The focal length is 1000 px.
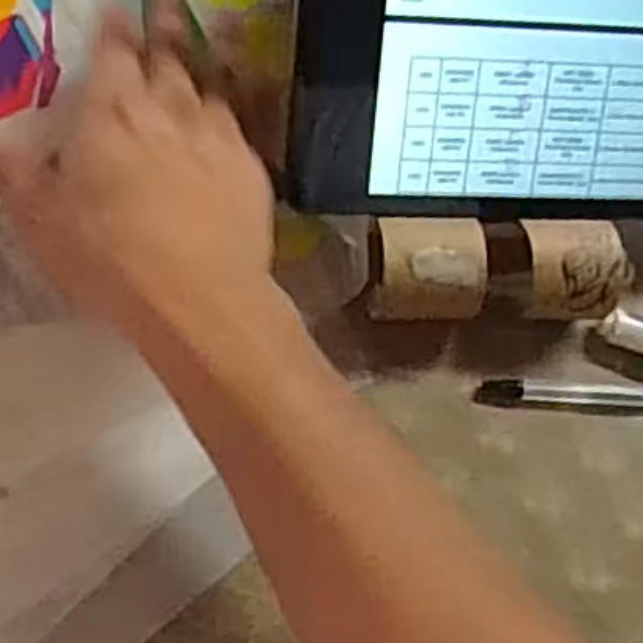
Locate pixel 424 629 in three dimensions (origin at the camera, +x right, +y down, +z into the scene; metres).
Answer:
(0.030, 0.088, 0.292)

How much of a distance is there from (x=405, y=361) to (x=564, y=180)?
10.2 cm

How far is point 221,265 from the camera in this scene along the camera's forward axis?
0.328 metres

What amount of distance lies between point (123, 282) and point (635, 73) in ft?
0.729

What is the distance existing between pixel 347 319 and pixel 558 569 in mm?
133

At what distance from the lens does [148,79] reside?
0.369 m

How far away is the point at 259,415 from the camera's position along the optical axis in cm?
30.7

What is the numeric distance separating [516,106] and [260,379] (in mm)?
164

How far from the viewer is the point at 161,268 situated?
1.055 ft

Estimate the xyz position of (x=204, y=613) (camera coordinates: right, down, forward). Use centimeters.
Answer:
(-4.5, 11.1, 38.8)

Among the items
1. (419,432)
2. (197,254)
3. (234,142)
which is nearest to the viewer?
(197,254)

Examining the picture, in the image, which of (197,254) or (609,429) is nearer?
(197,254)

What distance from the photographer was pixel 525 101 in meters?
0.393

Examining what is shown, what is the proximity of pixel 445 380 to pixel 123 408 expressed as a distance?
13.5cm

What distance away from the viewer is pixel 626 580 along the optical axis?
41.6 centimetres

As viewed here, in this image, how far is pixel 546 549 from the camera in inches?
16.33

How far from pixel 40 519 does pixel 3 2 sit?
228 millimetres

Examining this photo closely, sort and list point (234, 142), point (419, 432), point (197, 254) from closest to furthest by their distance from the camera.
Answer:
point (197, 254), point (234, 142), point (419, 432)

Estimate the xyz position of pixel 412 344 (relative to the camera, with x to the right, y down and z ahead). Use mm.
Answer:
(39, 9, 431)

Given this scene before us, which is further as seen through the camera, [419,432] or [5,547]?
[419,432]

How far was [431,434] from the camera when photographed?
1.380ft

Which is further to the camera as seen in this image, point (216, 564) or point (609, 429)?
point (609, 429)

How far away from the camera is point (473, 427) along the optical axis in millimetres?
424
